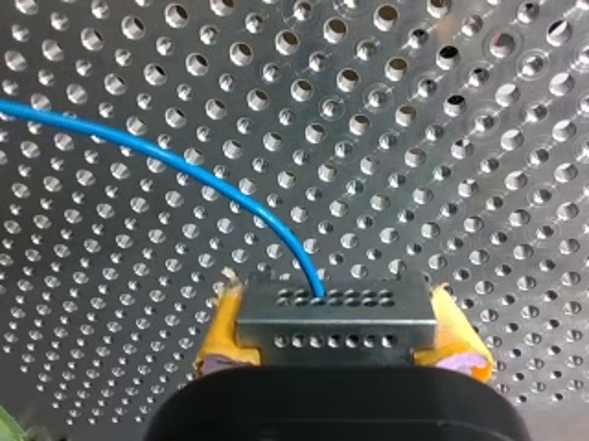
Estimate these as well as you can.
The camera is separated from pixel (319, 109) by 23.7 cm.
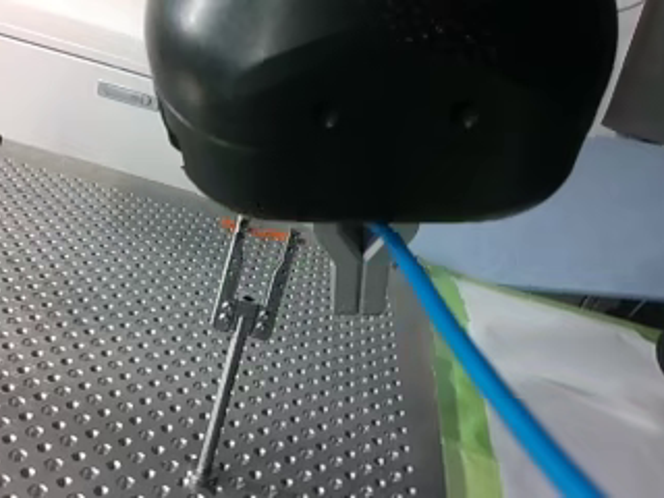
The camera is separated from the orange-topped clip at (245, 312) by 32.0 cm.
